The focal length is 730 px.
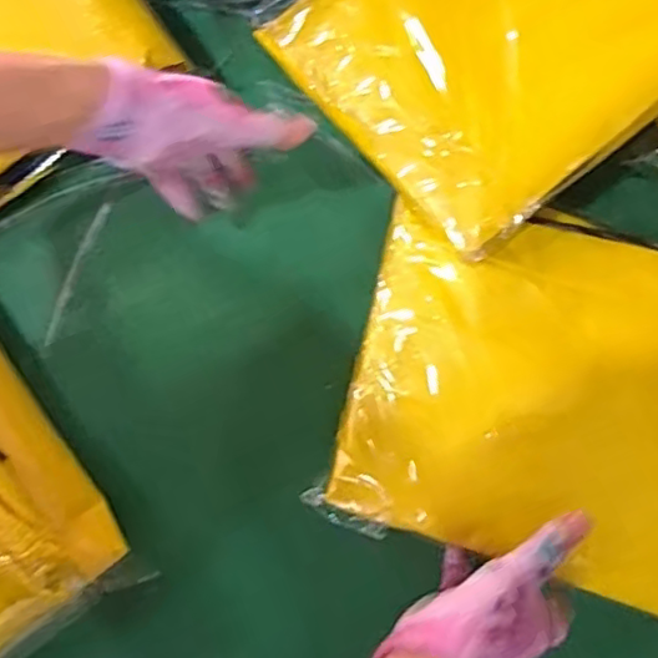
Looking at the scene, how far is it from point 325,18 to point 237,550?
0.40m

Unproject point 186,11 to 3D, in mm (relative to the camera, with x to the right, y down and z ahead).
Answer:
(-121, -269, 596)

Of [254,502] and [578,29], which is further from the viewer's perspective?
[254,502]

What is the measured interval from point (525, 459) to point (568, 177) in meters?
0.19

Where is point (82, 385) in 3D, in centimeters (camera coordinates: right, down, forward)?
(-18.4, 4.0, 56.7)

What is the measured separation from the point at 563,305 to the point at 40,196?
40.8 cm

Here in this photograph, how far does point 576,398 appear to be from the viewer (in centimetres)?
46.7

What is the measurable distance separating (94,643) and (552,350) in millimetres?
380

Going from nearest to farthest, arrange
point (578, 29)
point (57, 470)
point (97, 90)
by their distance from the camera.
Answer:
point (97, 90) < point (578, 29) < point (57, 470)

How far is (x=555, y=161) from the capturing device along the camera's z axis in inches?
18.55

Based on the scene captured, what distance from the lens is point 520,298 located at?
48.4 cm

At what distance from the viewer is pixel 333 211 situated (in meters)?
0.57

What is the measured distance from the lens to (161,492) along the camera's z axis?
0.57 m

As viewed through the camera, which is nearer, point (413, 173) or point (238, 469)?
point (413, 173)

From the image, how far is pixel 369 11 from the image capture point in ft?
1.65

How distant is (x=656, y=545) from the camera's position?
47.1 cm

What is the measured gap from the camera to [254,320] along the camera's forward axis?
1.841 ft

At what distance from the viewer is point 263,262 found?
571 millimetres

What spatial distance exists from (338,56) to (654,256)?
0.863 feet

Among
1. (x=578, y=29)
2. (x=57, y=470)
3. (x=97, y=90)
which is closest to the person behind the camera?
(x=97, y=90)

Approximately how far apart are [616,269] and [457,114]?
0.499ft

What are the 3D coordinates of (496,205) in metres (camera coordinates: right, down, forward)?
(0.112, -0.083, 0.476)

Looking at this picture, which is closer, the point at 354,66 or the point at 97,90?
the point at 97,90
